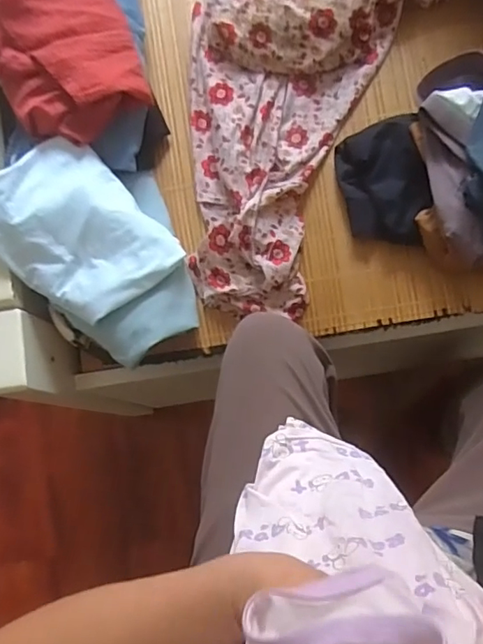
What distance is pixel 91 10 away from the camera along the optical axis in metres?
0.684

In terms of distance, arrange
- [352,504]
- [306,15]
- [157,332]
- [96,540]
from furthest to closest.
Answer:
[96,540]
[306,15]
[157,332]
[352,504]

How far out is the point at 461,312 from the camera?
2.079ft

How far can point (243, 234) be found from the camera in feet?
2.176

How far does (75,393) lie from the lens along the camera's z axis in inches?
29.89

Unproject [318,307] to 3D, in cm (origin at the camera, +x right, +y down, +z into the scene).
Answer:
(10.2, -1.3, 67.3)

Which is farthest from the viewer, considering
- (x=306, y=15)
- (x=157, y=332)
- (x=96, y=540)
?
(x=96, y=540)

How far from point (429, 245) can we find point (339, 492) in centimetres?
33.9

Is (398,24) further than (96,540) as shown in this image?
No

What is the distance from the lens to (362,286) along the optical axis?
661 mm

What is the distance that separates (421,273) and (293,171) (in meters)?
0.206

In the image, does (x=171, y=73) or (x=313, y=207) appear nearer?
(x=313, y=207)

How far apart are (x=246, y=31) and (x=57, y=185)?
0.301m

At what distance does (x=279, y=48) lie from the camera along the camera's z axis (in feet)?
2.338

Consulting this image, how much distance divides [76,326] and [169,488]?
606mm

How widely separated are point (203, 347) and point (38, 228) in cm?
23.1

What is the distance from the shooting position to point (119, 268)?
0.644 m

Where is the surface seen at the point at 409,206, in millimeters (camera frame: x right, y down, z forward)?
(203, -131, 637)

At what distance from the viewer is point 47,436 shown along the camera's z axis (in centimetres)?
105.5

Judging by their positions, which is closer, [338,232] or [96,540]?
[338,232]

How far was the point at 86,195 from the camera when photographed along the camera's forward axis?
2.125ft

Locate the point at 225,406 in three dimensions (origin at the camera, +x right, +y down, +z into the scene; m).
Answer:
(-0.016, 0.097, 0.569)

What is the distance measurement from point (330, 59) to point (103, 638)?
695mm
